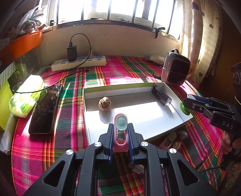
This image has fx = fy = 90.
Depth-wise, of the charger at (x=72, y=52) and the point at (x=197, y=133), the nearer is the point at (x=197, y=133).
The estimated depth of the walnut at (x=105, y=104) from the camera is 18.8 cm.
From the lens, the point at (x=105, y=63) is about 40.2 cm away.
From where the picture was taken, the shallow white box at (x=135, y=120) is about 19.8 cm away.
